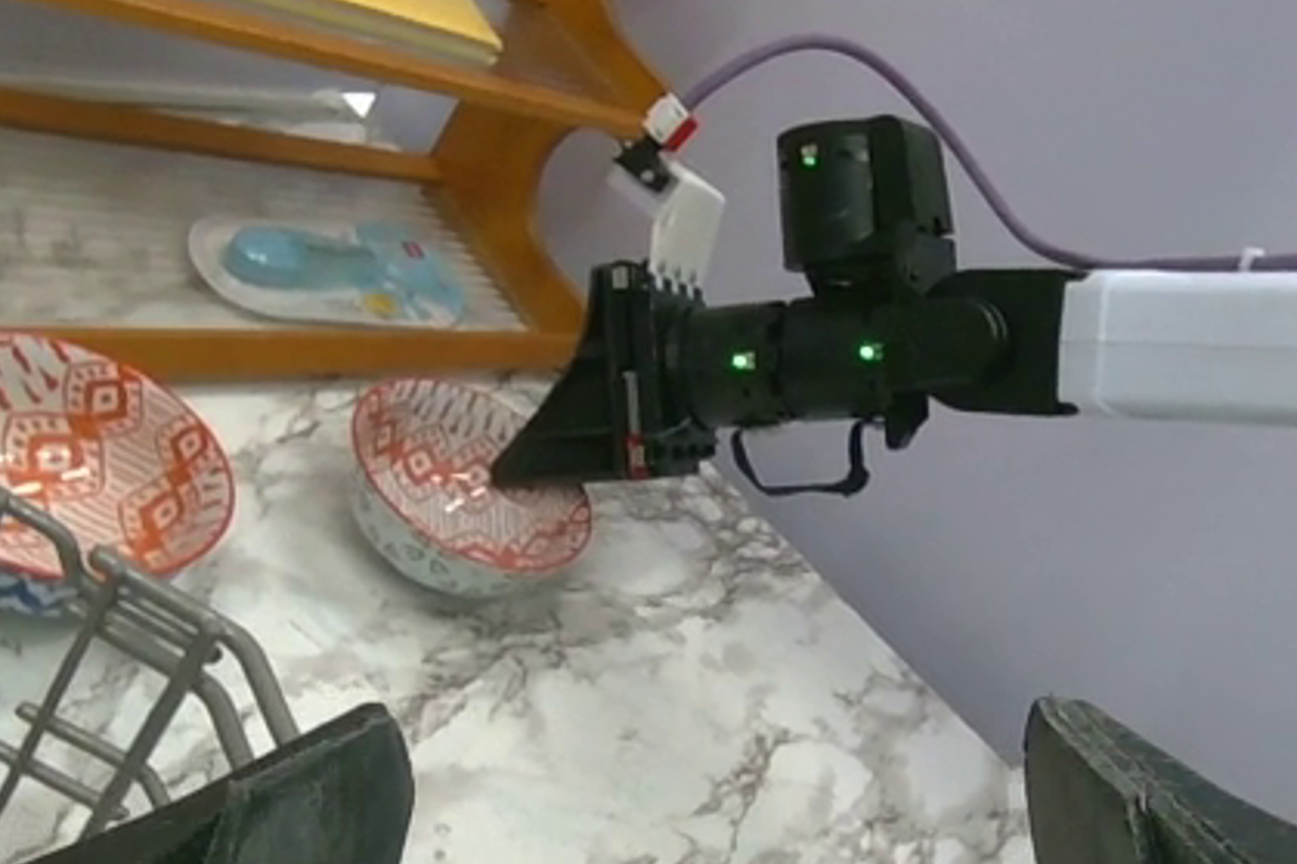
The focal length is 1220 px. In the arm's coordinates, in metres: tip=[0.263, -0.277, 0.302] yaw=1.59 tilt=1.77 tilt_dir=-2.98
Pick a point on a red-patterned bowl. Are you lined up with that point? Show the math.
Red-patterned bowl: pixel (475, 562)
Spot straight below the gripper: below the image
Error right in the image ≈ 0.019 m
Error up in the image ≈ 0.322 m
Image right, in the arm's axes = (cos(yaw), sin(yaw)) = (cos(1.59), sin(1.59)) = (-0.019, 1.000)
Image up, in the arm's axes = (-sin(yaw), cos(yaw)) = (-1.000, -0.019)
Move = error right × image right + error up × image up = 0.019 × (-0.019, 1.000) + 0.322 × (-1.000, -0.019) = (-0.322, 0.013) m
Target = tip + move = (0.263, -0.277) + (-0.322, 0.013) = (-0.059, -0.264) m
Distance to move = √((-0.322)² + 0.013²) = 0.322 m
Lined up (within 0.02 m)? 0.322 ≥ 0.02, so no
